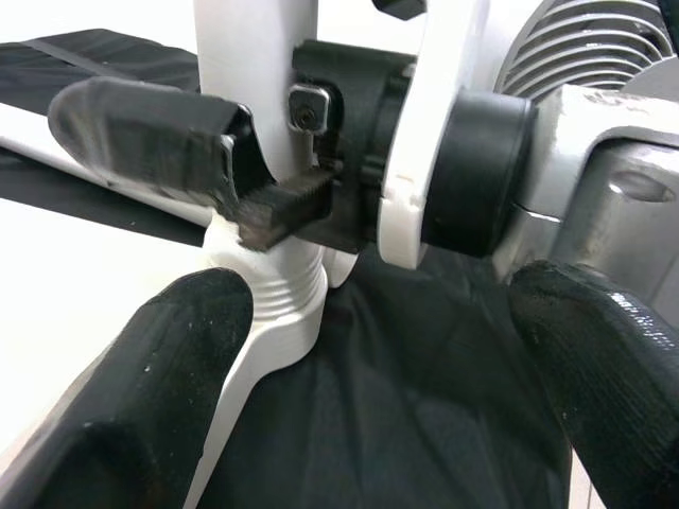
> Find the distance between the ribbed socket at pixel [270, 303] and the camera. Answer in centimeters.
Roughly 17.2 centimeters.
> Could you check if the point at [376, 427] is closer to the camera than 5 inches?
No.
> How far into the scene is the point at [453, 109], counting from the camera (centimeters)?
Roughly 10.1 centimeters.
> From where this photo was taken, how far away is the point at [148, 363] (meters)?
Roughly 0.061 meters.
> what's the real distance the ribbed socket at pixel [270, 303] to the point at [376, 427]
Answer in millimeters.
Roughly 67 millimeters.
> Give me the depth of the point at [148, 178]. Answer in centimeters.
Roughly 10.9 centimeters.
